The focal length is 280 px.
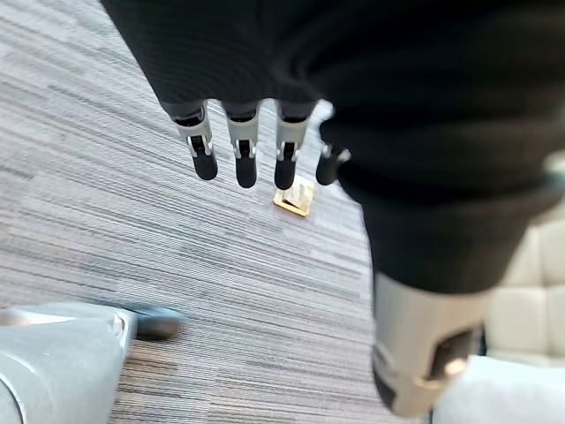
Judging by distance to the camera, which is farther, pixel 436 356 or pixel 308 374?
pixel 308 374

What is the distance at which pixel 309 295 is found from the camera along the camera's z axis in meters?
0.717

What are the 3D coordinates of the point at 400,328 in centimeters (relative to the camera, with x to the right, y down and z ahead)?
(2.7, 2.4, 6.7)

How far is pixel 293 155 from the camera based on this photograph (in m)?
0.174

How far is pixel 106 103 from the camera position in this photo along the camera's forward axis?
587 millimetres

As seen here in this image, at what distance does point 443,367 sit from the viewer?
66 mm

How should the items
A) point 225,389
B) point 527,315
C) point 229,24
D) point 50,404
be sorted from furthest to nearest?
point 527,315 > point 225,389 > point 50,404 > point 229,24

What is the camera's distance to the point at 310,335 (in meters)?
0.700

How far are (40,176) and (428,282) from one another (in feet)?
2.244

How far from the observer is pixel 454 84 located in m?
0.044

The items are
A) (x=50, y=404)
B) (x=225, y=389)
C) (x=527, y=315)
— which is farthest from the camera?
(x=527, y=315)

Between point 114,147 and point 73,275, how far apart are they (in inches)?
10.47

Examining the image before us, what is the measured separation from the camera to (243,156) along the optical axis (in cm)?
18.4

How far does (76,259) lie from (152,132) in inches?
11.85

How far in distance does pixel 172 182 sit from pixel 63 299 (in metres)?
0.298

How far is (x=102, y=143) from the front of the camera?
1.874ft

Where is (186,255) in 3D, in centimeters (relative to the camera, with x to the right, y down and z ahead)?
(-22.1, 5.8, 60.8)

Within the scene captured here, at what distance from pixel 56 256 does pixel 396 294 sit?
634 mm

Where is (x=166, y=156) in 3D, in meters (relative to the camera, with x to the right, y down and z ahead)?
(-0.272, -0.162, 0.621)

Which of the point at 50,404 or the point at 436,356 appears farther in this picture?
the point at 50,404

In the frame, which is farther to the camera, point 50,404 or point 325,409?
point 325,409

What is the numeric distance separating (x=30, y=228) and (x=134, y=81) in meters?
0.367

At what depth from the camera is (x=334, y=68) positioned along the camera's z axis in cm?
5.5
